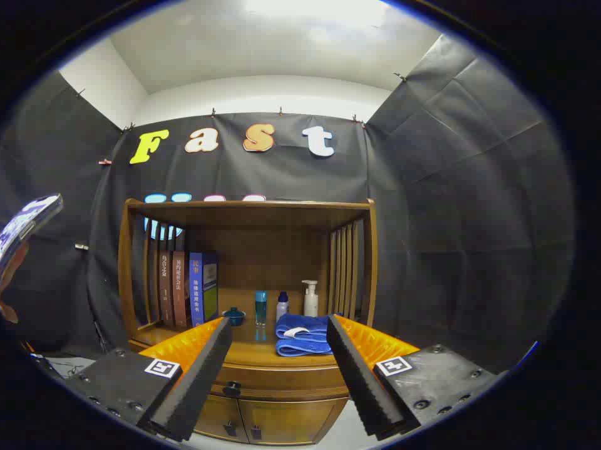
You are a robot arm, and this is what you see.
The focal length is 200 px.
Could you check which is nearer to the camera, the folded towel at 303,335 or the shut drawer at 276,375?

The shut drawer.

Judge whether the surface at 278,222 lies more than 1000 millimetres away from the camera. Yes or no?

No.

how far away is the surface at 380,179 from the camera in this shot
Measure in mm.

1170 millimetres.

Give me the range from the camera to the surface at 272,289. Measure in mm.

670 millimetres.

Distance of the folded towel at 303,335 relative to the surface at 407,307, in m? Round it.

0.68 metres.

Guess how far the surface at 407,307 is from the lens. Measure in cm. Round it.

81 centimetres.

